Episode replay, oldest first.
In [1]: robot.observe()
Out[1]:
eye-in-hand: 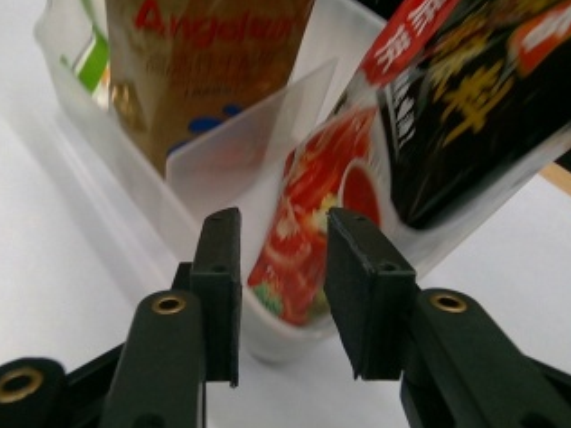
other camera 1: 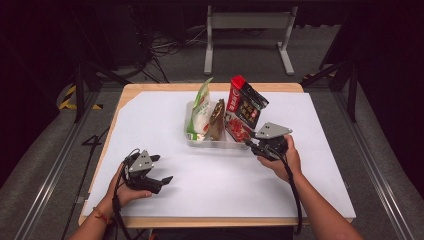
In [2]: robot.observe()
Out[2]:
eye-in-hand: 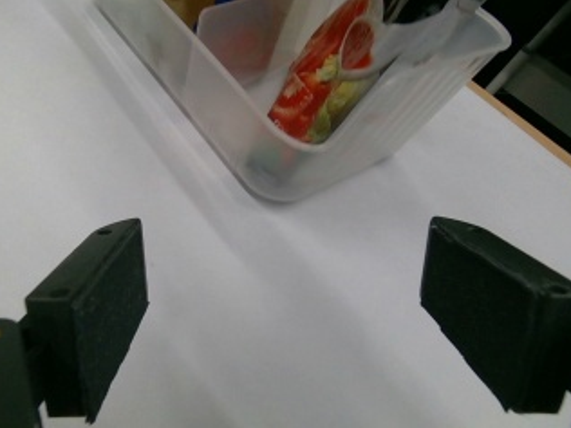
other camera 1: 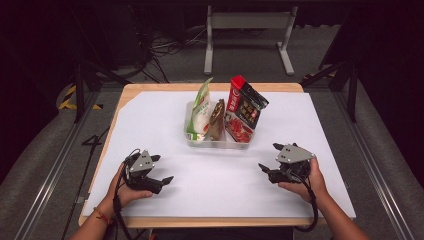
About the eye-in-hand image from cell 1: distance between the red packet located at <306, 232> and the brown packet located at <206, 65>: 7.6 cm
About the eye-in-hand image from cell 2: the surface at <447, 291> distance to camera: 9.2 cm
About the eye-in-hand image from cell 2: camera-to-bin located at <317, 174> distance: 19.7 cm
